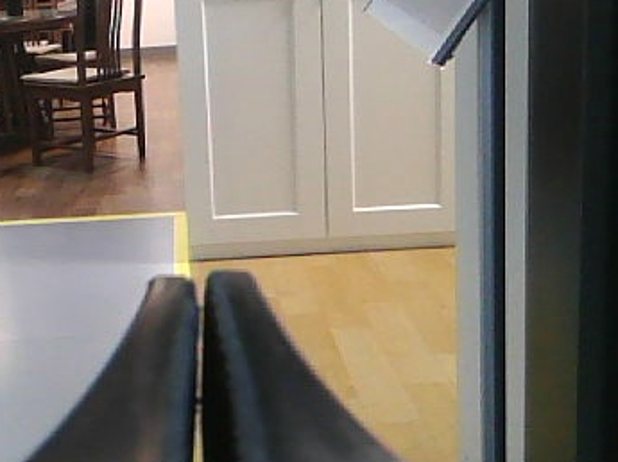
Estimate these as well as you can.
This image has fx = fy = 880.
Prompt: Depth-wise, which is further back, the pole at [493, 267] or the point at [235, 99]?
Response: The point at [235, 99]

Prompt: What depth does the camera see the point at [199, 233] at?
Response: 2.76 m

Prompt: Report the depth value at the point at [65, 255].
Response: 2.87 m

